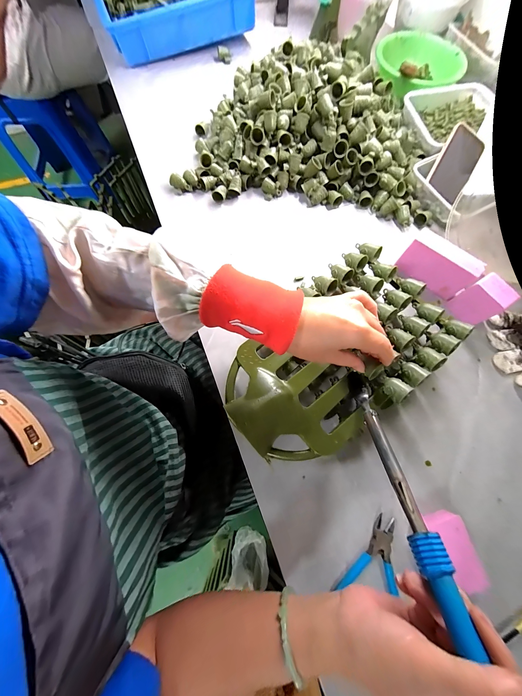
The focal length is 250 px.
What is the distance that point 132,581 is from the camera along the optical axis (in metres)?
0.224

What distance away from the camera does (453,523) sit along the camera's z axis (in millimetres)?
302

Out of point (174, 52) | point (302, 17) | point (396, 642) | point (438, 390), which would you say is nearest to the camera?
point (396, 642)

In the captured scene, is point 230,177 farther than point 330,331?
Yes

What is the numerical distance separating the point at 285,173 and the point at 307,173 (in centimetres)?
4.4

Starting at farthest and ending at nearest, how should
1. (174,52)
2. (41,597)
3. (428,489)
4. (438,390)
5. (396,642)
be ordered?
1. (174,52)
2. (438,390)
3. (428,489)
4. (396,642)
5. (41,597)

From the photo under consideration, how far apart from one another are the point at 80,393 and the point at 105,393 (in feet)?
0.092

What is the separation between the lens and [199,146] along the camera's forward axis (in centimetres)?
50.8

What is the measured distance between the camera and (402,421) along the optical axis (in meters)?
0.367

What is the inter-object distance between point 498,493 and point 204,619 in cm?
40.1

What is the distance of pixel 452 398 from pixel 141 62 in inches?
40.80

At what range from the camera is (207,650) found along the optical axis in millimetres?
241

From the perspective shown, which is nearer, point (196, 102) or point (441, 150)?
point (441, 150)

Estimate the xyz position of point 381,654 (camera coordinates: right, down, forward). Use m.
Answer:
(0.084, 0.214, 0.174)

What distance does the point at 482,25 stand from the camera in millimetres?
612

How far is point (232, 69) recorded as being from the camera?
25.87 inches

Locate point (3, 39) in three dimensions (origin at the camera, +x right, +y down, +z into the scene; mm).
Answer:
(-853, -1024, 825)

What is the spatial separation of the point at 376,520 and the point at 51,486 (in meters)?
0.353

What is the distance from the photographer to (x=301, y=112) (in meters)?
0.454

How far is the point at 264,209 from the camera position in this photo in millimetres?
499

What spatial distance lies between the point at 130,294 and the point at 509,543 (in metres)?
0.534

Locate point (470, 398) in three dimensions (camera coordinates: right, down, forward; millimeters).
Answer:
(320, 77, 380)
